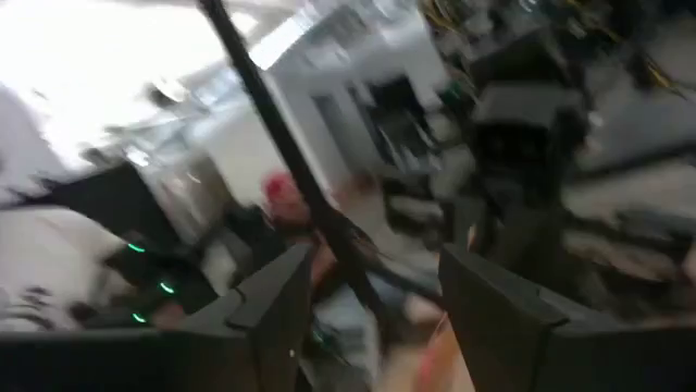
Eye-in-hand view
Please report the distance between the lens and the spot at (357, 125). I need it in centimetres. 503 cm
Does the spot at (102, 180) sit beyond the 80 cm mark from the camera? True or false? true
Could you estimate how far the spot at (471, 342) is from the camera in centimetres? 9 cm
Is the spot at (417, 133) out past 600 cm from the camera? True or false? false
